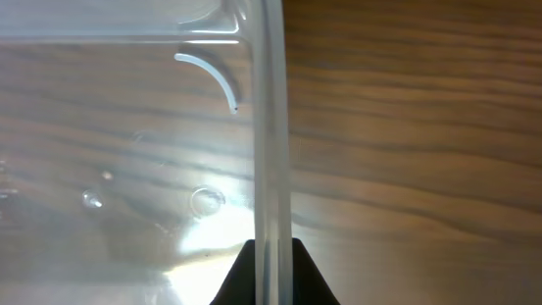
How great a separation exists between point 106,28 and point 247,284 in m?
0.14

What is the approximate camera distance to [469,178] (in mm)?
170

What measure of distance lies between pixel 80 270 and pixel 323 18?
0.21 metres

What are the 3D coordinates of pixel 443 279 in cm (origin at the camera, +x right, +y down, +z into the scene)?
(10.5, 7.7, 19.4)

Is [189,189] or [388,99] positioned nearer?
[388,99]

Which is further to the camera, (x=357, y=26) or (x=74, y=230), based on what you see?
(x=74, y=230)

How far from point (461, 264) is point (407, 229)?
4.3cm

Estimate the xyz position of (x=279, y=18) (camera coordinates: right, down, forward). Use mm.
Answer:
(4, -61, 143)

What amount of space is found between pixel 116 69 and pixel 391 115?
0.14 m

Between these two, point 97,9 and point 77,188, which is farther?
point 77,188

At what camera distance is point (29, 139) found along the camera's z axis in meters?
0.17

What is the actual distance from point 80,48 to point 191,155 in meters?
0.07

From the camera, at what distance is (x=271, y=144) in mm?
166

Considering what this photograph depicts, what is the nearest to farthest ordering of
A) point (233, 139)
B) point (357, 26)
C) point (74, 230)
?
point (357, 26) → point (233, 139) → point (74, 230)

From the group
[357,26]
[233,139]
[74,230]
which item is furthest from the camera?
[74,230]

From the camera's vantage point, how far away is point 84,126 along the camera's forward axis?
16.6 cm

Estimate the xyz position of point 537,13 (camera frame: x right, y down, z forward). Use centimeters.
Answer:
(11.9, -6.2, 14.1)

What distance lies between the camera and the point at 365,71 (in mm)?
151

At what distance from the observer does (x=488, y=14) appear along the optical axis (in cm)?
14.1

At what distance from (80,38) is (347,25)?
127mm

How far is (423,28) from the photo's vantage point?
0.471 ft

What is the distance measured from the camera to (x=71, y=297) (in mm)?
209

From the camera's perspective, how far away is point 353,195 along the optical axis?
0.17 m
